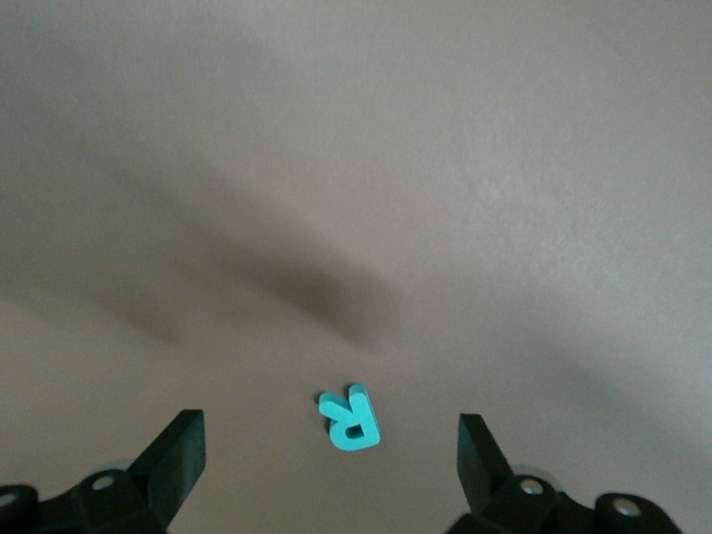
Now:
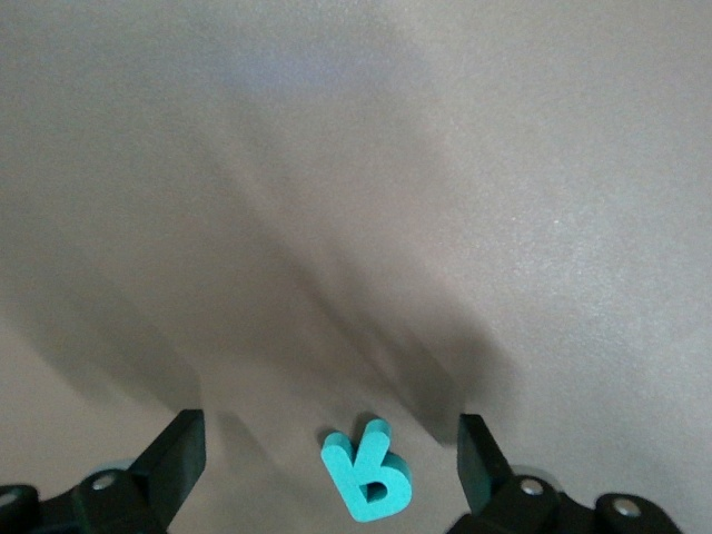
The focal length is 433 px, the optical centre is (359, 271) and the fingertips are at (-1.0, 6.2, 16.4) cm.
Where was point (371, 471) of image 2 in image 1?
[352, 418]
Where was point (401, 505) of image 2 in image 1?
[374, 441]
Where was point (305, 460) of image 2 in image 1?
[299, 413]
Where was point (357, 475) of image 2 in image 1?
[340, 421]
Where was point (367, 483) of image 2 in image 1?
[349, 426]
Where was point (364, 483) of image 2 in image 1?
[346, 426]
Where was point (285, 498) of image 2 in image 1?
[283, 440]
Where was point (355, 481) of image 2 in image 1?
[339, 424]
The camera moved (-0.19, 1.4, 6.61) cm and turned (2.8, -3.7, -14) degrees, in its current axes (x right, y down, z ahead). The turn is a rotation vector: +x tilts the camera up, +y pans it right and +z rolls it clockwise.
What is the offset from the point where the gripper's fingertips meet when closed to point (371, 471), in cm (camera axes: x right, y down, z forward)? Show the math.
Same point in image 1: (352, 418)
Lens distortion: small
Without the rotation = (352, 418) rotated by (-2.8, 3.7, 14) degrees = (341, 439)
Disparity in y = 439 − 471 = -32 px
Pixels from centre = 439 − 271 = 168 px
Depth = (focal length × move down − pixels from centre × move ahead) ÷ disparity = (433 × 1.4 − 168 × 6.61) ÷ (-32) = (606.2 − 1110.48) ÷ (-32) = -504.28 ÷ (-32) = 15.8 cm
Right of the camera = (x − centre x) × depth ÷ focal length = (371 − 359) × 15.8 ÷ 433 = 0.4 cm
Down from the camera = (y − centre y) × depth ÷ focal length = (471 − 271) × 15.8 ÷ 433 = 7.3 cm
From the fingertips = (right, down, depth) − fingertips = (0.4, 7.3, 15.8) − (-1.0, 6.2, 16.4) = (1.4, 1.1, -0.6) cm
Would closing now pinch that exact spot? maybe
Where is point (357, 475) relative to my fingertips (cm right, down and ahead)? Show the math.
Same point in image 1: (340, 421)
Lens distortion: small
Without the rotation = (340, 421) rotated by (-2.8, 3.7, 14) degrees = (329, 439)
Disparity in y = 439 − 475 = -36 px
Pixels from centre = 439 − 271 = 168 px
Depth = (focal length × move down − pixels from centre × move ahead) ÷ disparity = (433 × 1.4 − 168 × 6.61) ÷ (-36) = (606.2 − 1110.48) ÷ (-36) = -504.28 ÷ (-36) = 14.0 cm
Right of the camera = (x − centre x) × depth ÷ focal length = (357 − 359) × 14.0 ÷ 433 = -0.1 cm
Down from the camera = (y − centre y) × depth ÷ focal length = (475 − 271) × 14.0 ÷ 433 = 6.6 cm
From the fingertips = (right, down, depth) − fingertips = (-0.1, 6.6, 14.0) − (-1.0, 6.2, 16.4) = (0.9, 0.4, -2.4) cm
Would closing now pinch that exact spot? yes
